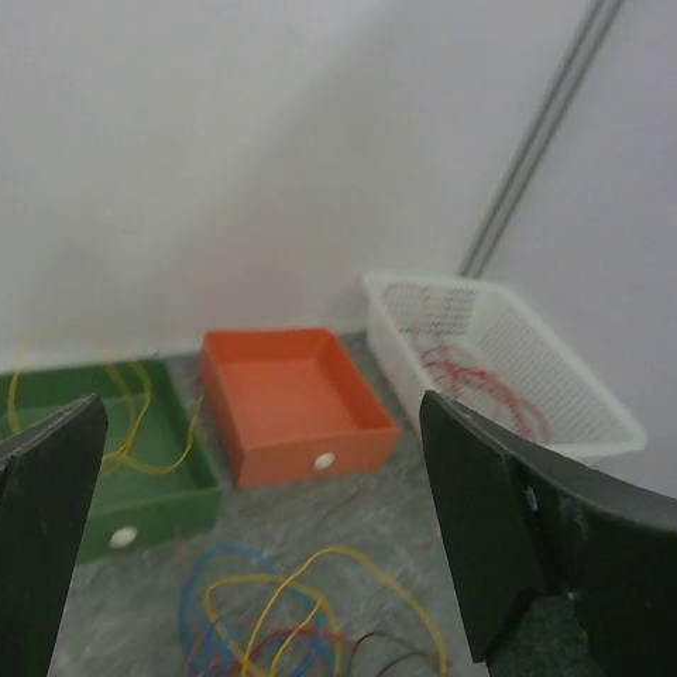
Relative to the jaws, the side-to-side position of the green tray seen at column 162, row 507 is 90mm left.
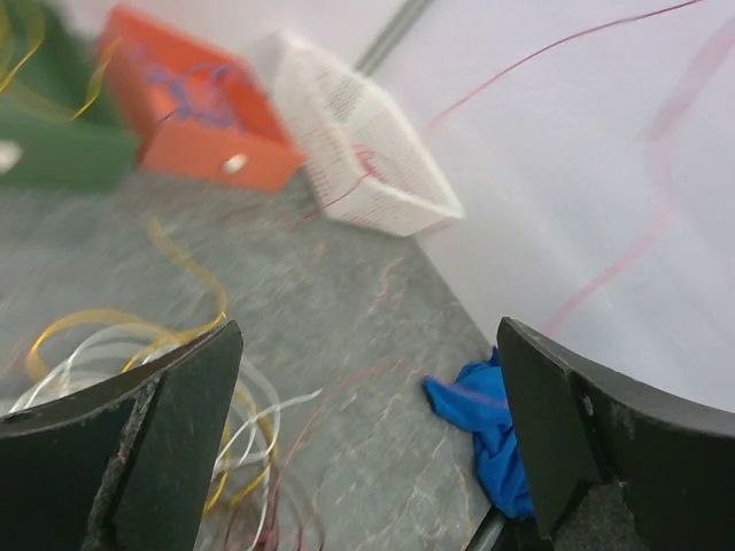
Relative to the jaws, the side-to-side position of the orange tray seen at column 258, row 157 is 131mm left.
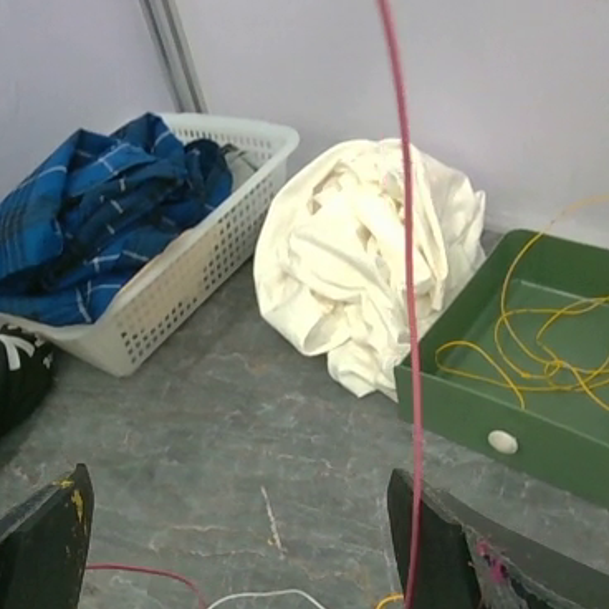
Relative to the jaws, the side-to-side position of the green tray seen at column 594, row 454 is 229mm right.
